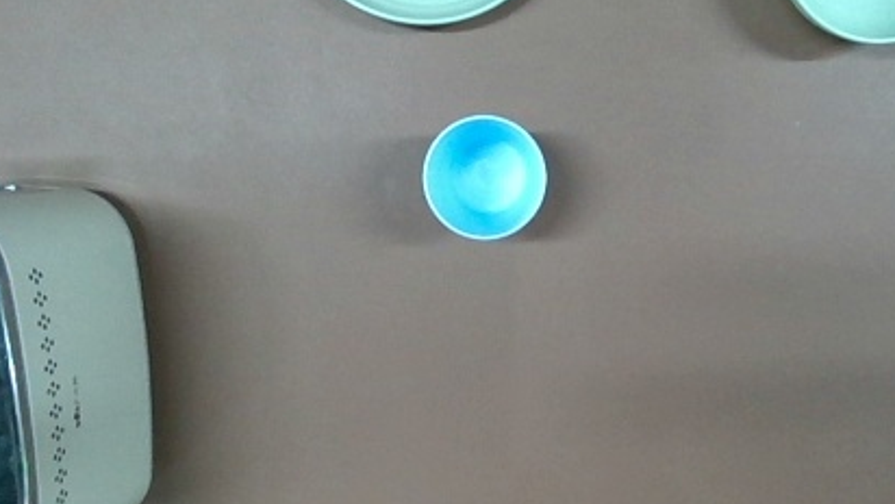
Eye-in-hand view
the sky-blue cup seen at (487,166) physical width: 8.1 cm
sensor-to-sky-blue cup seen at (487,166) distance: 59.4 cm
